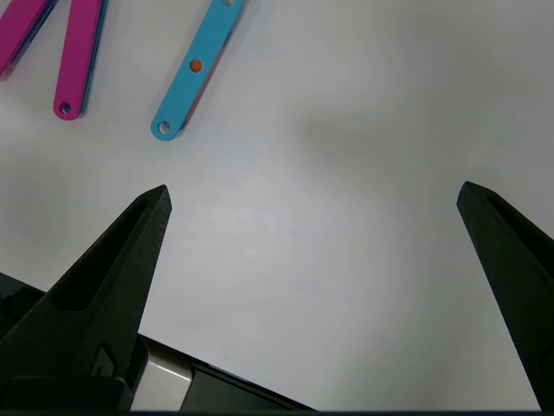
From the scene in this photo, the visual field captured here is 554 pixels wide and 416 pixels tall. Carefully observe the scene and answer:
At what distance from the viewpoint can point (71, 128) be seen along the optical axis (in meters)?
0.302

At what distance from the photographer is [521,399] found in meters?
0.300

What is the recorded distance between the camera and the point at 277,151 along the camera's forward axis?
0.287 metres

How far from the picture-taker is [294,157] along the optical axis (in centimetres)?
28.7

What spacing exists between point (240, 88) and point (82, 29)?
0.121 meters

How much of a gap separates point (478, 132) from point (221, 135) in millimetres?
190

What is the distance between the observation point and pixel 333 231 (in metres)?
0.293

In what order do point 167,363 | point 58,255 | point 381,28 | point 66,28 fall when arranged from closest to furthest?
point 381,28
point 66,28
point 58,255
point 167,363

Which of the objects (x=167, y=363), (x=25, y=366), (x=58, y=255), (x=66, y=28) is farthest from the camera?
(x=167, y=363)

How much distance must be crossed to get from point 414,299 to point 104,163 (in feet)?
0.886

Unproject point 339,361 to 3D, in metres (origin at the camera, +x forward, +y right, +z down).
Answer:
(0.311, 0.052, 0.128)

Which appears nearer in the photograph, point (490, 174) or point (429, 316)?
point (490, 174)

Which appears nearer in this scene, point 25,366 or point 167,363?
point 25,366

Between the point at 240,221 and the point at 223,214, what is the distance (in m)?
0.015

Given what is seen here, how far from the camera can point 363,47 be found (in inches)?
10.59

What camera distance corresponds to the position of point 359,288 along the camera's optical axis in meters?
0.298

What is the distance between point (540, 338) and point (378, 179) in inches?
8.19

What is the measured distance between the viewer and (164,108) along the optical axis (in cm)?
27.8

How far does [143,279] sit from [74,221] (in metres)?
0.248

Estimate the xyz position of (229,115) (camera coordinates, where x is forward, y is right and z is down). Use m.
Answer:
(0.287, -0.036, -0.070)

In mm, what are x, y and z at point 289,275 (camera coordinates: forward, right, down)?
(303, 11, 55)

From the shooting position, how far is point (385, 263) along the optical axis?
11.53 inches

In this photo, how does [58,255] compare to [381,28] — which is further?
[58,255]
